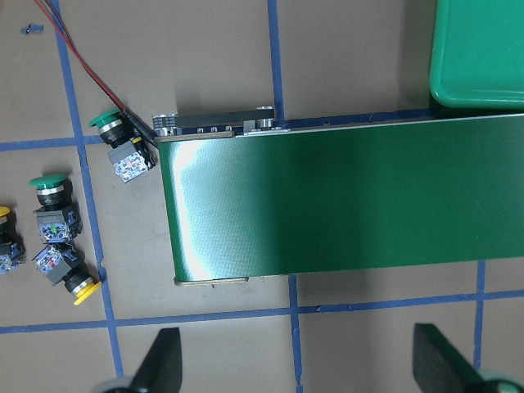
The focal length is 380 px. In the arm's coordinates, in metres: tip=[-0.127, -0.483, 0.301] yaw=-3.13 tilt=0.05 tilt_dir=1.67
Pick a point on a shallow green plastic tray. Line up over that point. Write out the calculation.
Shallow green plastic tray: at (477, 60)
Where the gripper would land: (276, 216)
Error right in the image ≈ 0.232 m
Error up in the image ≈ 0.160 m
Image right, in the arm's axes = (cos(yaw), sin(yaw)) = (cos(-3.13), sin(-3.13)) = (-1.000, -0.012)
Image up, in the arm's axes = (-sin(yaw), cos(yaw)) = (0.012, -1.000)
Move = error right × image right + error up × image up = 0.232 × (-1.000, -0.012) + 0.160 × (0.012, -1.000) = (-0.230, -0.163) m
Target = tip + move = (-0.127, -0.483) + (-0.230, -0.163) = (-0.357, -0.646) m
Length of the move = √((-0.230)² + (-0.163)²) = 0.282 m
Lined up already (within 0.02 m)? 0.282 ≥ 0.02, so no
